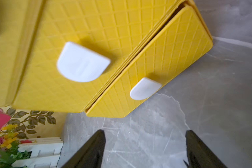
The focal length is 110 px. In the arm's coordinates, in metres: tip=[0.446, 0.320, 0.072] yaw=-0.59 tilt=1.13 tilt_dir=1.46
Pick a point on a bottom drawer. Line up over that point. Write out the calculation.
Bottom drawer: at (153, 58)
Where the gripper would land: (177, 135)
Offset right in the picture ≈ 0.015 m (as if seen from straight overhead; perspective puts the point's pixel left of the landing spot)
Offset up in the picture ≈ 0.066 m
Picture right, in the arm's axes = (cos(yaw), sin(yaw)) = (cos(-0.59), sin(-0.59)) = (0.831, -0.556)
Picture up, in the arm's axes = (-sin(yaw), cos(yaw)) = (0.556, 0.831)
Move = offset right × picture right + offset up × picture up = 0.015 × (0.831, -0.556) + 0.066 × (0.556, 0.831) = (0.049, 0.047) m
Target = tip + move = (0.446, 0.320) + (0.049, 0.047) = (0.495, 0.367) m
Length of the move = √(0.049² + 0.047²) = 0.068 m
Lined up before the move (within 0.02 m)? 0.068 ≥ 0.02, so no
